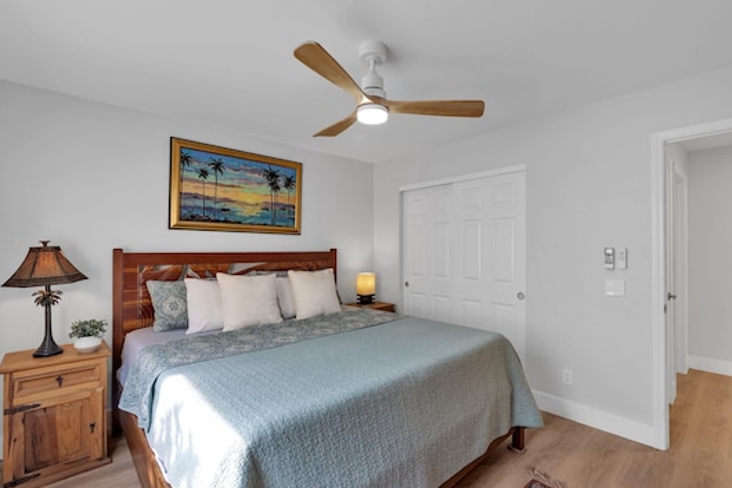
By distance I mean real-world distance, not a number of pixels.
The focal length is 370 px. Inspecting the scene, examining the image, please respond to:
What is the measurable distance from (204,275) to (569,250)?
2.99 meters

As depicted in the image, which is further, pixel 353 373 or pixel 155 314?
pixel 155 314

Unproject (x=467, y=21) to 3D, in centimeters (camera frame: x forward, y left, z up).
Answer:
(178, -48, 106)

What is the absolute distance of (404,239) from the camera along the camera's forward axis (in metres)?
4.37

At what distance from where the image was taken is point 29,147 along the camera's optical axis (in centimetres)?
253

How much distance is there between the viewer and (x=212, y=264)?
325cm

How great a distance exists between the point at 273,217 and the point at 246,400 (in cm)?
244

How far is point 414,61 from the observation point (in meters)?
2.13

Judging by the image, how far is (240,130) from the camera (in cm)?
342

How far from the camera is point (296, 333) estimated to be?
2563mm

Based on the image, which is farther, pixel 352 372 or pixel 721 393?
pixel 721 393

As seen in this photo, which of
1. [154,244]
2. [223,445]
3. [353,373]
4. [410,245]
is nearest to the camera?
[223,445]

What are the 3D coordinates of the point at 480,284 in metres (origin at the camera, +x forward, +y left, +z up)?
(3.61, -1.11, -0.39)

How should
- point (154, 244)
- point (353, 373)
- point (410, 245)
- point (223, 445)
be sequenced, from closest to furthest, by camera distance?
point (223, 445) < point (353, 373) < point (154, 244) < point (410, 245)

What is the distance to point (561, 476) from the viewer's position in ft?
7.25

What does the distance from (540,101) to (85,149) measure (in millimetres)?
3336

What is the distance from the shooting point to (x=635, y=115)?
2.60 metres

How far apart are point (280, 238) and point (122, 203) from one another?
1.38 metres

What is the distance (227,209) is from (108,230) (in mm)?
924

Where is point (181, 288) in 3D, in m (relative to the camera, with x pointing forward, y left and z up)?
(2.84, 1.39, -0.34)

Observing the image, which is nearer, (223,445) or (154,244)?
(223,445)

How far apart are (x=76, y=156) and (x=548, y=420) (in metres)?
4.04

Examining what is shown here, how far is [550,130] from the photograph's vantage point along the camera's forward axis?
9.98ft
